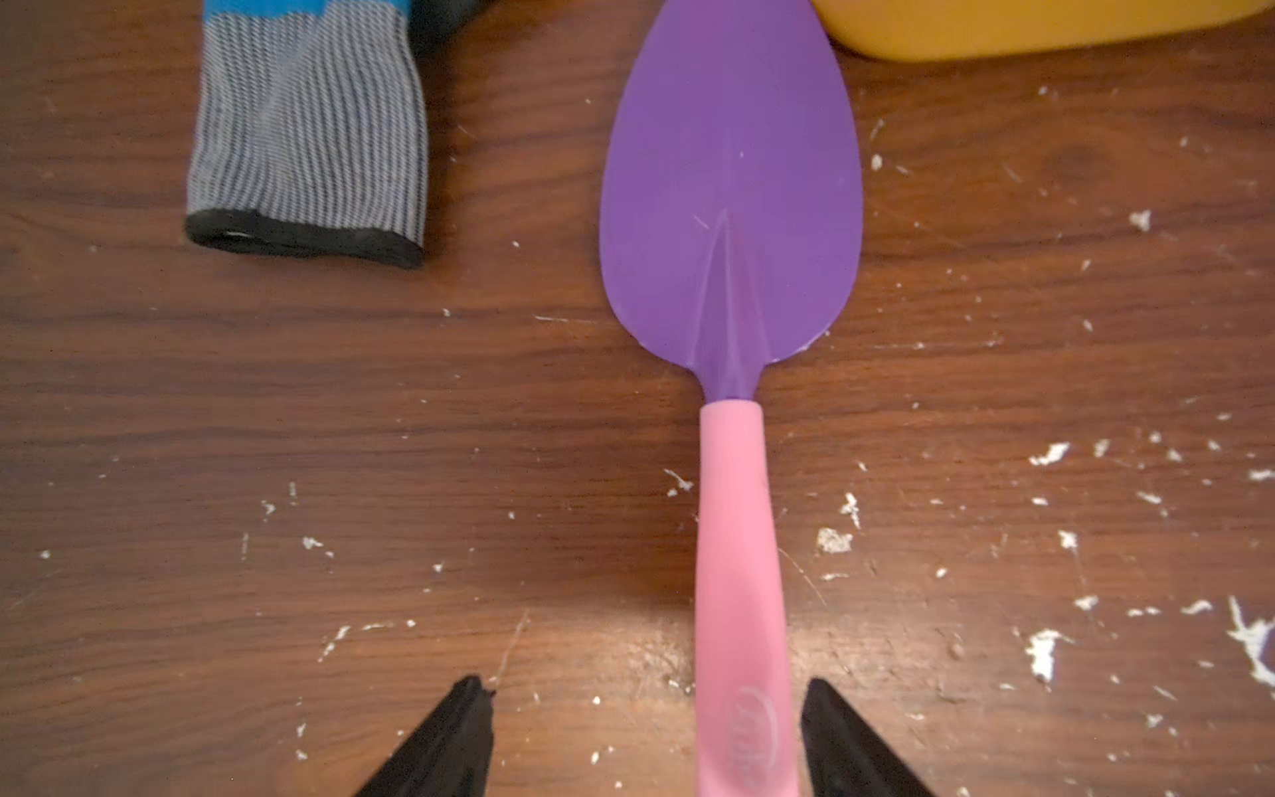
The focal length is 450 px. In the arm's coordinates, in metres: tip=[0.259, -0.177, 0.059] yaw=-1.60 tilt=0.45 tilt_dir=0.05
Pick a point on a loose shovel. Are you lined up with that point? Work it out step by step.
Loose shovel: at (730, 206)
Spot straight below the gripper: (644, 601)
Error right in the image ~ 0.025 m
Error up in the image ~ 0.108 m
Image right, in the arm's axes = (cos(yaw), sin(yaw)) = (cos(-1.60), sin(-1.60)) = (-0.029, -1.000)
Image up, in the arm's axes = (-sin(yaw), cos(yaw)) = (1.000, -0.029)
Move = error right * image right + error up * image up = 0.025 * (-0.029, -1.000) + 0.108 * (1.000, -0.029) = (0.107, -0.028) m
Target = tip + move = (0.259, -0.177) + (0.107, -0.028) = (0.366, -0.205) m
Length of the move = sqrt(0.107**2 + (-0.028)**2) = 0.111 m
Lined up (within 0.02 m)? 0.111 >= 0.02, so no
